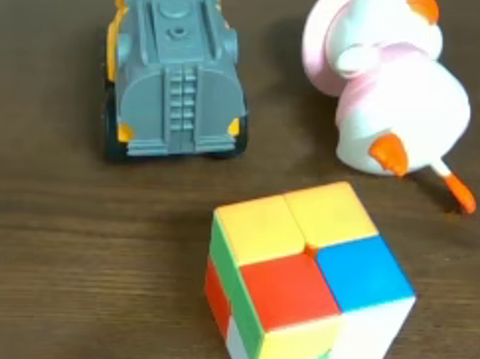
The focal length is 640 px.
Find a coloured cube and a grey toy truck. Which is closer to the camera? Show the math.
Coloured cube: pixel (309, 290), depth ≈ 19.6 cm
Grey toy truck: pixel (176, 60), depth ≈ 24.2 cm
Depths: 19.6 < 24.2
Closer to the camera: coloured cube
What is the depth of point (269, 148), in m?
0.308
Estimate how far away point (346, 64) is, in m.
0.279
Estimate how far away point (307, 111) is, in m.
0.325
